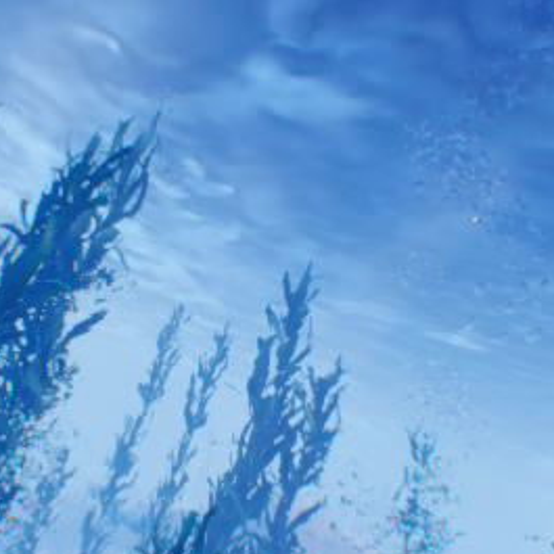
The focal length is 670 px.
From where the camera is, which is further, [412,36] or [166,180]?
[166,180]

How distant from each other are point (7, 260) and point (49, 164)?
53.4 feet

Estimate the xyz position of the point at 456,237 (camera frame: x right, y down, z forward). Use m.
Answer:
(4.29, -0.91, 16.82)

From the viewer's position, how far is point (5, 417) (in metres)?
7.95

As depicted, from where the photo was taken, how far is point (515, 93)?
36.9 feet

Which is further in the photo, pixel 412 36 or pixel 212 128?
pixel 212 128

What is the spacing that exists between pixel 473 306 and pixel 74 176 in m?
16.5

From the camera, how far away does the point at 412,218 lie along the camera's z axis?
1663 centimetres

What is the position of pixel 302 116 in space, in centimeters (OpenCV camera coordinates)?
(44, -323, 1391)

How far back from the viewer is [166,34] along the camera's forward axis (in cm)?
1275

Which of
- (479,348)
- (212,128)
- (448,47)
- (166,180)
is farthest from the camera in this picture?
(479,348)

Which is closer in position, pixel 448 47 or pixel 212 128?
pixel 448 47

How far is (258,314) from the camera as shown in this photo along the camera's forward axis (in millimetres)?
31393

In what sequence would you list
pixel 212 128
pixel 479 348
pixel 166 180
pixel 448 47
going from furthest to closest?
pixel 479 348, pixel 166 180, pixel 212 128, pixel 448 47

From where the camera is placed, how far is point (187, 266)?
2766 cm

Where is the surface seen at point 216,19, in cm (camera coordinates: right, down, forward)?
(-111, -444, 1188)

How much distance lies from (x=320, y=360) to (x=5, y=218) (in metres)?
17.7

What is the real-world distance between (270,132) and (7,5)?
6.00m

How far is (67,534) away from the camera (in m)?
26.1

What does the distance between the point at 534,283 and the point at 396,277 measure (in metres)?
4.16

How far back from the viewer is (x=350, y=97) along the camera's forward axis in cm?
1276

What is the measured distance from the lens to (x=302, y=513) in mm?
10376

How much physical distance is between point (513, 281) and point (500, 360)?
7.95m
